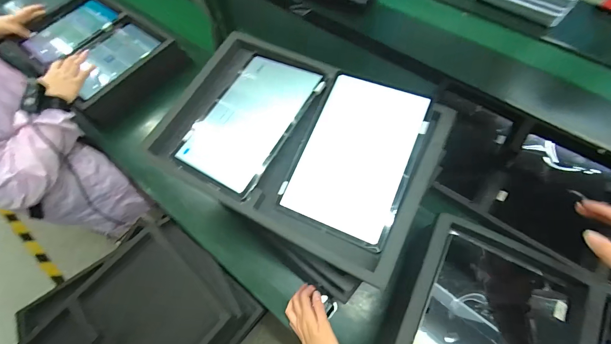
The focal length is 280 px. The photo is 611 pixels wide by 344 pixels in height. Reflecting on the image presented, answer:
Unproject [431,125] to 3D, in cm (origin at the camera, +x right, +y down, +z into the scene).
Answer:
(19.3, -7.2, 42.6)

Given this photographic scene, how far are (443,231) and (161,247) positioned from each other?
1.950 ft

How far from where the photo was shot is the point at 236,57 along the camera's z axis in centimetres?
54.9

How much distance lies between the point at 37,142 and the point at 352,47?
35.58 inches

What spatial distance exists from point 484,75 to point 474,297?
0.791 m

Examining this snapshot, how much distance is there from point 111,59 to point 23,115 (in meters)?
0.303

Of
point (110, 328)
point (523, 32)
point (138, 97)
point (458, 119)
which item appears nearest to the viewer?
point (110, 328)

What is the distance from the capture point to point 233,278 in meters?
0.637

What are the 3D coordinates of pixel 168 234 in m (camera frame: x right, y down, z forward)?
(-0.326, 0.149, 0.661)

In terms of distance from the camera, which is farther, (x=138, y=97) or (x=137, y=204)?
(x=137, y=204)

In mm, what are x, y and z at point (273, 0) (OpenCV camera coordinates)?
(-109, -582, 945)

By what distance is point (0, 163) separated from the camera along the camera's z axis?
0.556m

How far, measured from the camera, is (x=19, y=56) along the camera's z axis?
86.6 centimetres

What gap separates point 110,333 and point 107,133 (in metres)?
0.504

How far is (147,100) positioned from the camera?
0.801 meters

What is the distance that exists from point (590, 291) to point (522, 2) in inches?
38.96

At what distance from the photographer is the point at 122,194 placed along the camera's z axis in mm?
900

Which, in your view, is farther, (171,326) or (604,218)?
(171,326)

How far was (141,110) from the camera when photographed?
2.638 ft

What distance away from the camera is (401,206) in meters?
0.387

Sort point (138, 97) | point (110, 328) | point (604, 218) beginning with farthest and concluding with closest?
point (138, 97) → point (110, 328) → point (604, 218)

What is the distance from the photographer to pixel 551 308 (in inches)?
15.34
